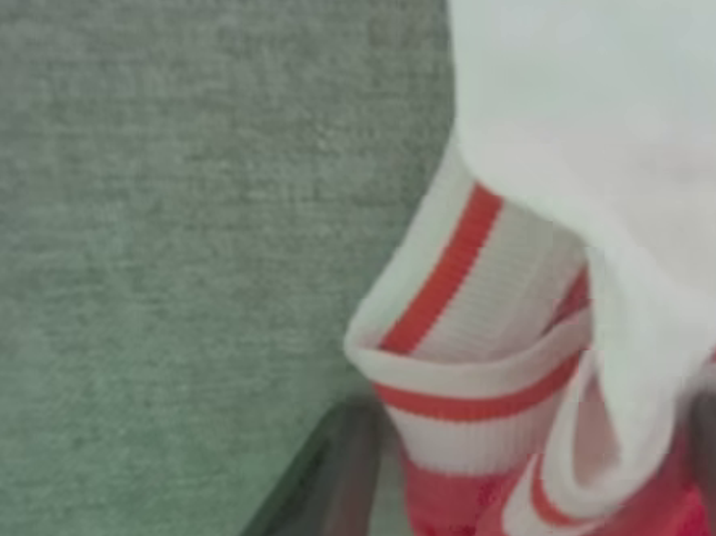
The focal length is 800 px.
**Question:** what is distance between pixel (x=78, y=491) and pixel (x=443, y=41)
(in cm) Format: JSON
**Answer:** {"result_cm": 7}

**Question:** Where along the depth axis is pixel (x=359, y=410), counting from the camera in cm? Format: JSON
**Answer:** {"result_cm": 10}

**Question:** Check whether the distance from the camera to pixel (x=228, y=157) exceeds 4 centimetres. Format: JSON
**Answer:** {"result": true}

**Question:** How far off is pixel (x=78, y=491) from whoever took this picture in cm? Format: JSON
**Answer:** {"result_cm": 11}

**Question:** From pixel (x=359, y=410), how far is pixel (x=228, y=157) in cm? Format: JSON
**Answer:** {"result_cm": 3}

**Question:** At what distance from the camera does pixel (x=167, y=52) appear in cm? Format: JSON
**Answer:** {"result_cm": 9}

